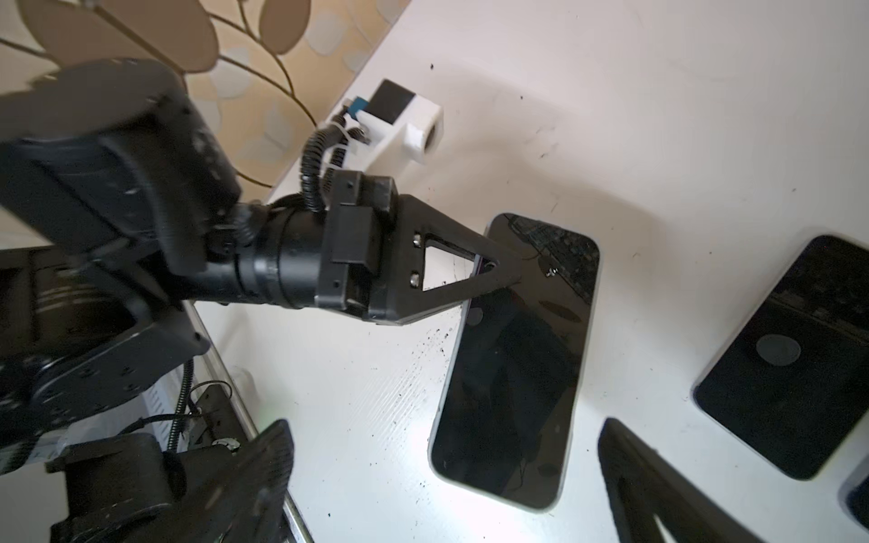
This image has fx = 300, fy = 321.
Tell me if the phone is further right than the fingers.
Yep.
With 3.4 cm more along my pointing direction, would I still be short of the phone?
Yep.
